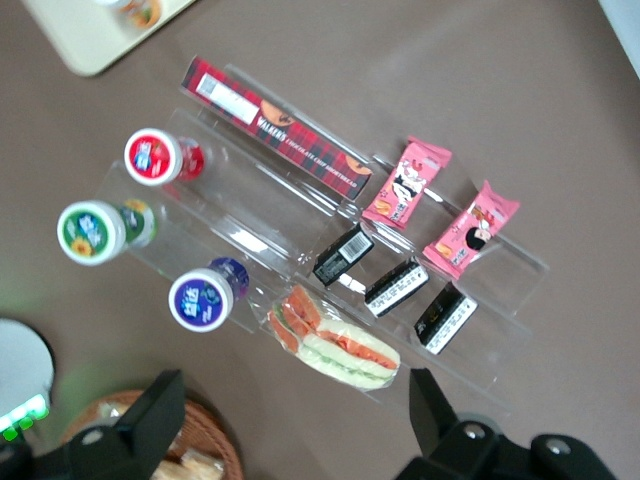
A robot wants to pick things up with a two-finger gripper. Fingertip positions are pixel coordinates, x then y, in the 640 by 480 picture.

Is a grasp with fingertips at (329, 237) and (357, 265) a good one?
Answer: Yes

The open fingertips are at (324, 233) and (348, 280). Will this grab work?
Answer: Yes

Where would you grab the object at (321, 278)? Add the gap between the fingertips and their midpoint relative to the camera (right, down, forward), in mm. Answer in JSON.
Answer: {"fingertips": [[328, 234], [358, 268]], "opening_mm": 53, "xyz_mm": [22, 13, 443]}

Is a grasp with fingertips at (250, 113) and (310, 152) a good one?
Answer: No

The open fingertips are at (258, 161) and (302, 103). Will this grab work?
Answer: Yes

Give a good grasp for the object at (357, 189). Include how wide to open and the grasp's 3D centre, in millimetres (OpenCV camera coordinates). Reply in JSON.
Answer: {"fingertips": [[266, 155], [294, 109]], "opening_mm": 64, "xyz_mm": [-53, -129, 461]}

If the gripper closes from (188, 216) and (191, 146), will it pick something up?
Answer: No

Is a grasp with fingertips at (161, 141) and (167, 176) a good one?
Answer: No

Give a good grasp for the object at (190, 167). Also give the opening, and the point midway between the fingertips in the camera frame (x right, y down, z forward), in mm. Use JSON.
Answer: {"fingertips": [[161, 193], [166, 122]], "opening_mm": 75, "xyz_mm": [-173, -88, 414]}

